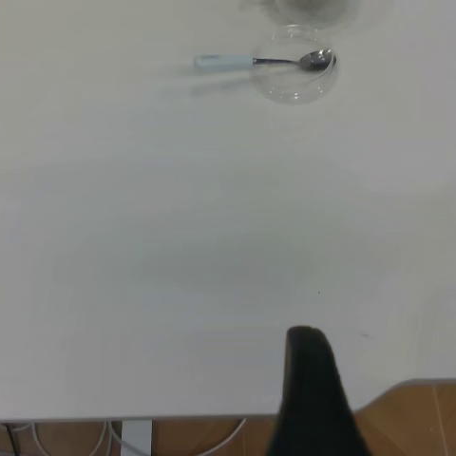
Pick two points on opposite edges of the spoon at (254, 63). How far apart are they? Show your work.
Actual size ≈ 13.9 cm
Edges: (196, 66), (335, 59)
Size in the image = √((335 - 196)² + (66 - 59)²) = 139 px
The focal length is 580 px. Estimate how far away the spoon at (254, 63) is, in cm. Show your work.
Depth = focal length × actual size / size in the image = 580 × 13.9 / 139 = 58.0 cm
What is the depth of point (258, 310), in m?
0.475
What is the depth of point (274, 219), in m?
0.510
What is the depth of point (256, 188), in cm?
52.5
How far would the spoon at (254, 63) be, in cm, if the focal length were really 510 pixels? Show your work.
Depth = focal length × actual size / size in the image = 510 × 13.9 / 139 = 51.0 cm
